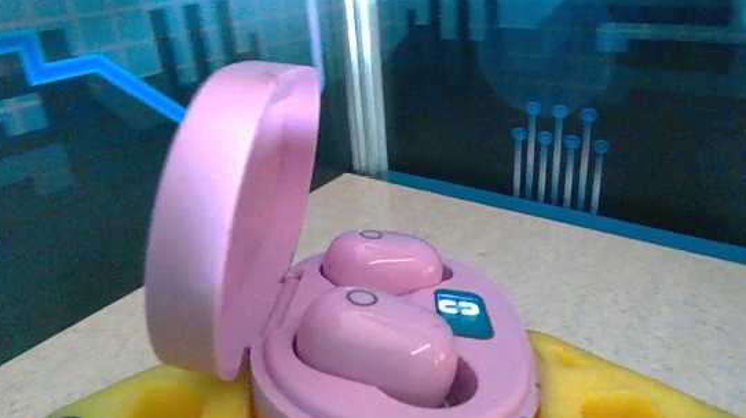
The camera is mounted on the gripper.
Looking at the matching pink pebble-shaped earbud near (361, 334), how wide is it? Use inches.

0.5 in

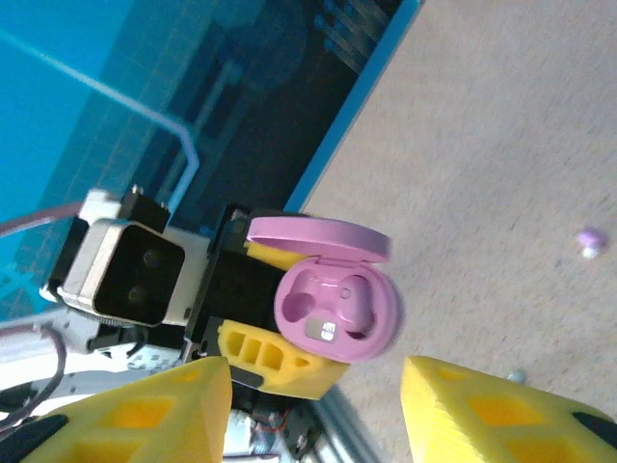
Looking at the earbud near (354, 303), how wide is it? Use inches.

0.6 in

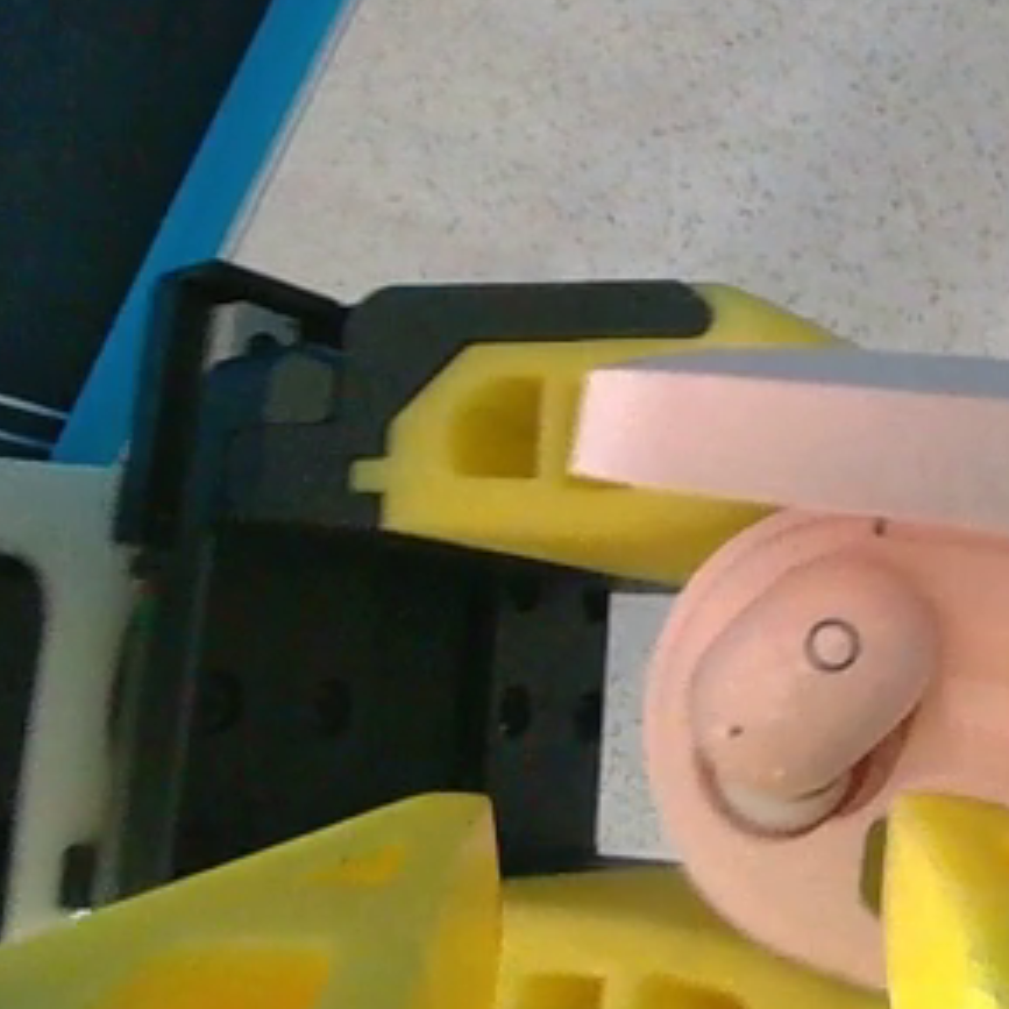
Looking at the pinched earbud near (822, 665), how wide is it? Use inches.

0.6 in

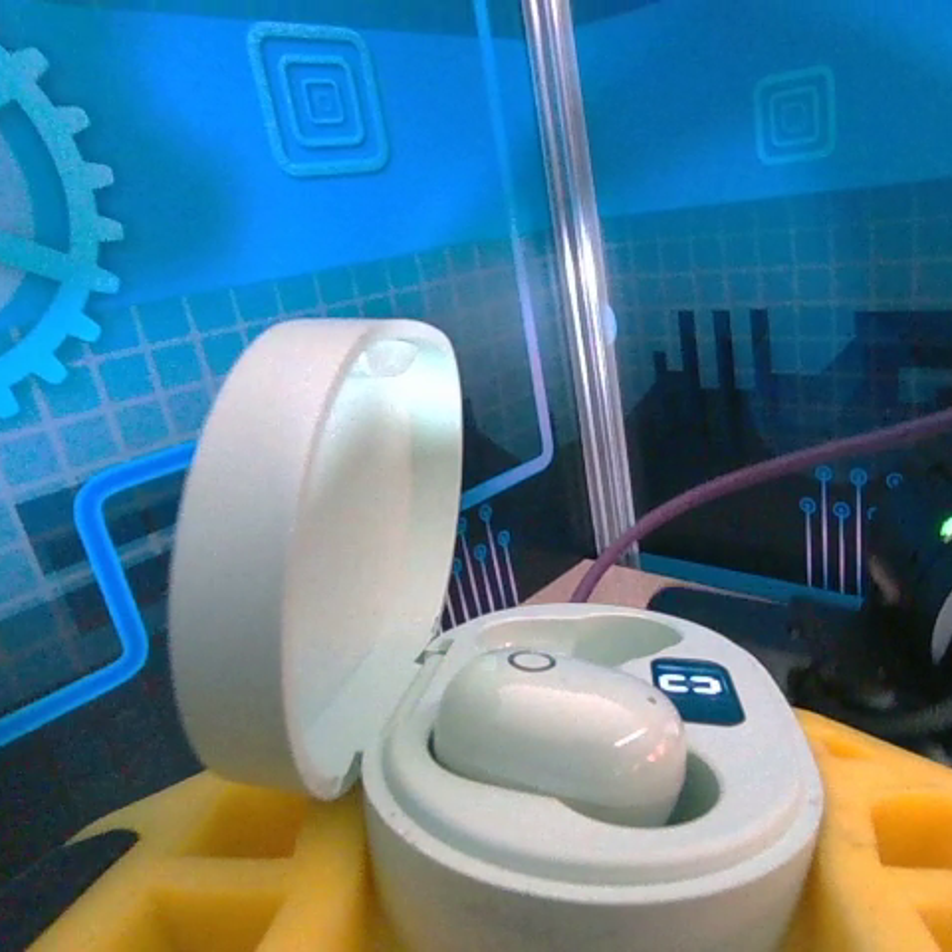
Looking at the seated earbud near (578, 732), how wide is it? Use inches.

0.4 in

